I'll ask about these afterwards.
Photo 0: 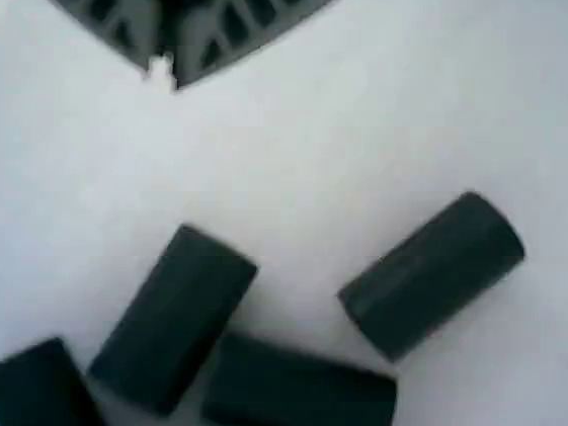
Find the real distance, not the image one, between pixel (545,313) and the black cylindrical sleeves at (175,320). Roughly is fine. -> 0.18 m
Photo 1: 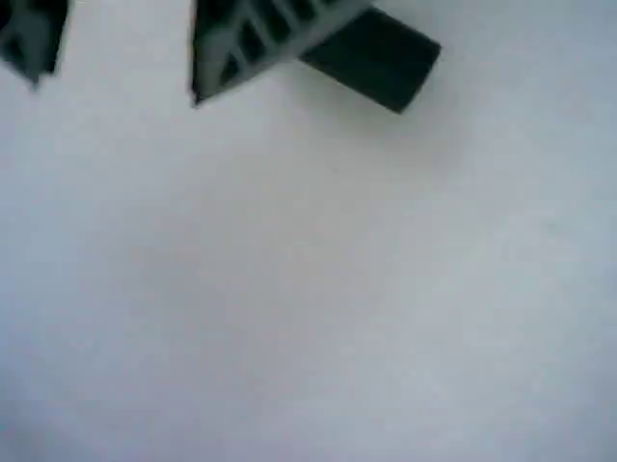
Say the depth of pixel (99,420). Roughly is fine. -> 0.21 m
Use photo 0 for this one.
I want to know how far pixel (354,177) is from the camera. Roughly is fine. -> 0.22 m
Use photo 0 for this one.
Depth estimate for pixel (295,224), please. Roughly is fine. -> 0.22 m
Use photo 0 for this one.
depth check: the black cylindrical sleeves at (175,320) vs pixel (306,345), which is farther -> pixel (306,345)
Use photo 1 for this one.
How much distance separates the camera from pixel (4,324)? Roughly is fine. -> 0.21 m
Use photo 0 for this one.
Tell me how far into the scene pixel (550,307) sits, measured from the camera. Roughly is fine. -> 0.22 m
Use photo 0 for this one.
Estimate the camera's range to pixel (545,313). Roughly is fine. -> 0.22 m
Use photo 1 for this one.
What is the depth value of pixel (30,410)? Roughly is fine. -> 0.20 m
